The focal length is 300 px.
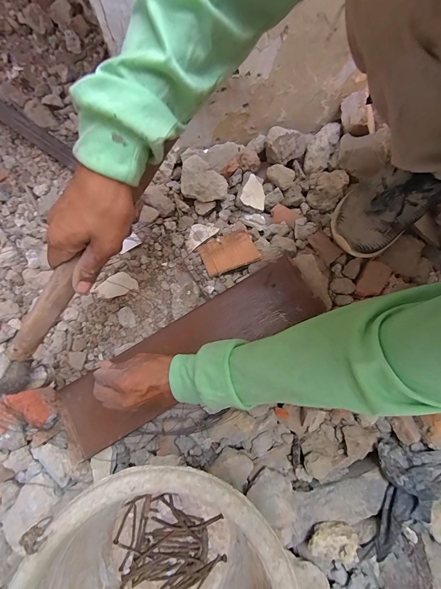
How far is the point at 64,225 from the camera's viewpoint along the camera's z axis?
0.261 metres

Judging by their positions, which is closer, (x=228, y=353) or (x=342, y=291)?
(x=228, y=353)

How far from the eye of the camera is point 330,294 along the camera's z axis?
1.632ft

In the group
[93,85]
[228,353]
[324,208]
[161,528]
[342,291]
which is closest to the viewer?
[93,85]

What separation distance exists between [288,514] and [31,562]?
30.4 cm

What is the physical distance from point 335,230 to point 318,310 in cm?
13.8

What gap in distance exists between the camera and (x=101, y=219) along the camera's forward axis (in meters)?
0.256

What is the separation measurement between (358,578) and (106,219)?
0.529 metres

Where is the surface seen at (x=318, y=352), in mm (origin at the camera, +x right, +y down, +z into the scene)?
(91, 54, 277)

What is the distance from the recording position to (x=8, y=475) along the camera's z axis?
0.454m

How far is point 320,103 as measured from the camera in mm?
569

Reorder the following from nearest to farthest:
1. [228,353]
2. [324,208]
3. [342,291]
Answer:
[228,353] < [342,291] < [324,208]

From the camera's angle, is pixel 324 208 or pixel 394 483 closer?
pixel 394 483

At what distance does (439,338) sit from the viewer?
0.204 meters

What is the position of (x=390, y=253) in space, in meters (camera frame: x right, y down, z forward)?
(0.288, -0.069, 0.511)

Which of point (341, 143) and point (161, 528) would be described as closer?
point (161, 528)

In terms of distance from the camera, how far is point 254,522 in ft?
0.855

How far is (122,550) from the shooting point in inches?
15.26

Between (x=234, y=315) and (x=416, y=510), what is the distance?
0.348m

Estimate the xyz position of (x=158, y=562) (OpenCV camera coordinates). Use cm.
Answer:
(-7.9, 34.4, 38.6)

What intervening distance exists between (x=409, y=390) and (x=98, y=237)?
11.05 inches

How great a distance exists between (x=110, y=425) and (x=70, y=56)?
29.50 inches

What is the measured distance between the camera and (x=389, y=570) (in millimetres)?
395
